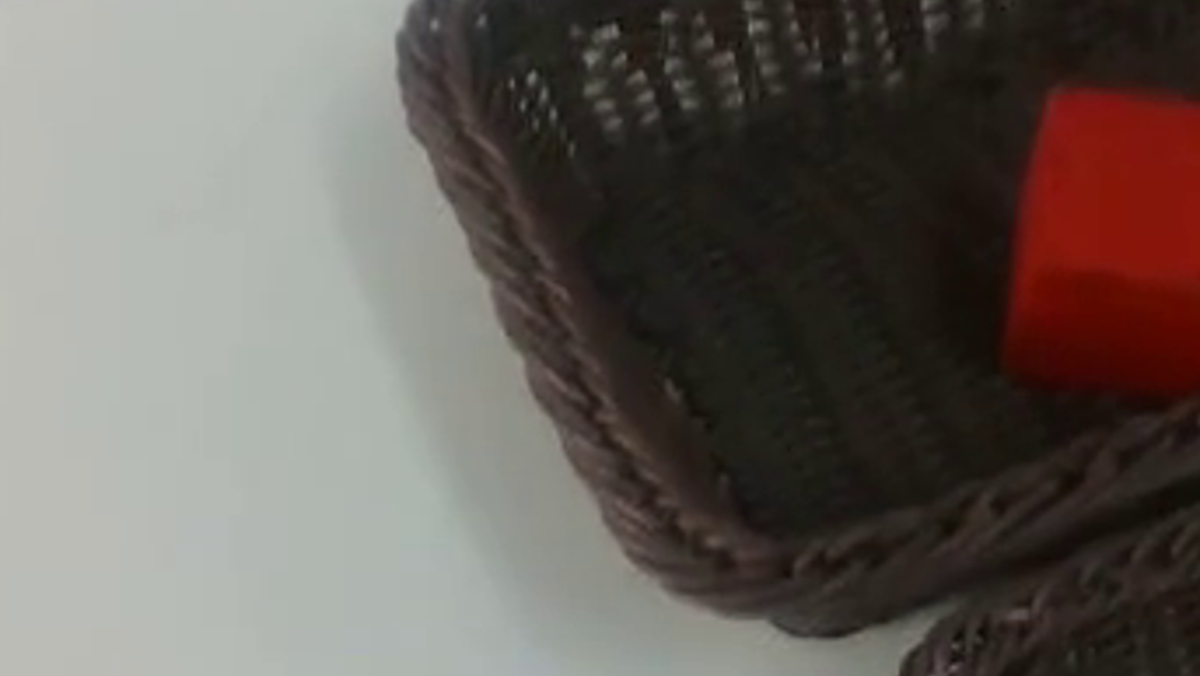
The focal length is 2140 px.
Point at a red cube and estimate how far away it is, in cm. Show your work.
Pixel: (1145, 187)
Edge pixels: (1121, 395), (1158, 96)
Apparent size = sqrt((1158 - 1121)^2 + (395 - 96)^2) = 301 px
True size: about 6.8 cm
Distance = focal length * true size / apparent size = 2140 * 6.8 / 301 = 48.3 cm
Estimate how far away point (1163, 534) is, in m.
0.43
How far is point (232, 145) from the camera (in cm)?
56.0
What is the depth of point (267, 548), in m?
0.49
